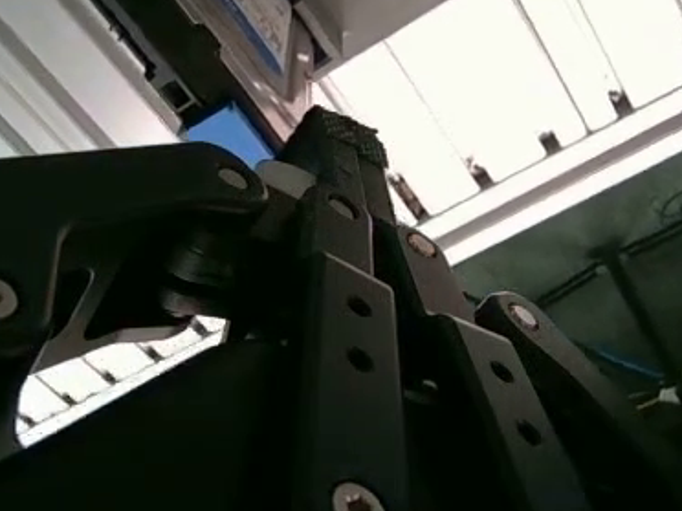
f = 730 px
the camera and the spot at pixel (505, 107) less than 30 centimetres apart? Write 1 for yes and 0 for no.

0

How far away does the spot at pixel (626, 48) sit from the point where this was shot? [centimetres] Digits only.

36.3

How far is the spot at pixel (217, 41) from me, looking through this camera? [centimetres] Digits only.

19.7

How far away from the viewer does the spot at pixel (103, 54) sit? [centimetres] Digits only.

35.8

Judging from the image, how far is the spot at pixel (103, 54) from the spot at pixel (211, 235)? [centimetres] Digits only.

29.0

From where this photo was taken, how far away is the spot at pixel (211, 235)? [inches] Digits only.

4.2

